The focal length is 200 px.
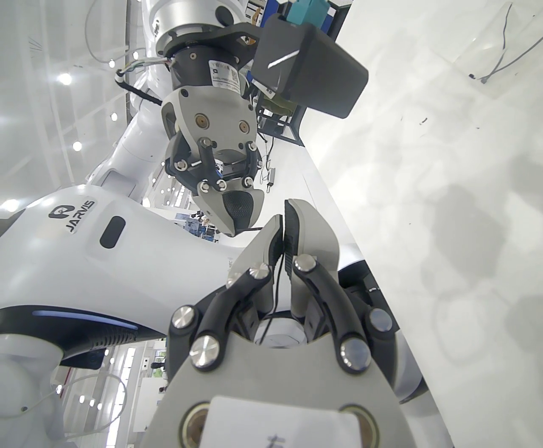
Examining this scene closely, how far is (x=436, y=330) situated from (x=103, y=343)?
1.659 feet

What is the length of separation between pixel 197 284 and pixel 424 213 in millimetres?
395

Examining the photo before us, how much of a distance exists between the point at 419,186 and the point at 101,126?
5.911 metres

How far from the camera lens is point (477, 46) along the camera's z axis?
220 millimetres

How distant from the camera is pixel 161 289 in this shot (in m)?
0.348

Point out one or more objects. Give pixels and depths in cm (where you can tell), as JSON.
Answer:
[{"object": "flat white table", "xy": [424, 169], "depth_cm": 26.4}, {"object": "thin black plastic zip tie", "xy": [277, 291]}]

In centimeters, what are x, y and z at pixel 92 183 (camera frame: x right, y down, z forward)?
(-38.3, -5.7, 38.7)

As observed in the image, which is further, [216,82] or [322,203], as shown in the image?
[322,203]

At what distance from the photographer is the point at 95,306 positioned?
280 mm

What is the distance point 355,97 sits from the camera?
12.3 centimetres

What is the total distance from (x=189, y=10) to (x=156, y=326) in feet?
1.464

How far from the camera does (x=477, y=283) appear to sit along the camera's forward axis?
0.615 feet

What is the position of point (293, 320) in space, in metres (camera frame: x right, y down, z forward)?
(0.040, 0.271, 0.496)

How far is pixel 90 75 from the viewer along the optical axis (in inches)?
135.68

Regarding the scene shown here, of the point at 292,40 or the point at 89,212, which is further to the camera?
the point at 89,212

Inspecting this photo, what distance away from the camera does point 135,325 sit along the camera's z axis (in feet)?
1.084

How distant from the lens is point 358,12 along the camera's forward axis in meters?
0.492
